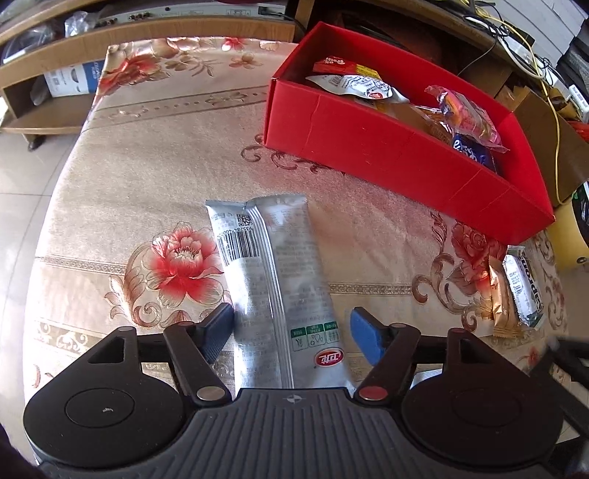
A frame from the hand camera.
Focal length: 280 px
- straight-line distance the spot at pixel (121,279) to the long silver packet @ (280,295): 4.1 in
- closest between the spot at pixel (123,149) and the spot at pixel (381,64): The spot at pixel (123,149)
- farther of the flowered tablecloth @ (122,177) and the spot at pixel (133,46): The spot at pixel (133,46)
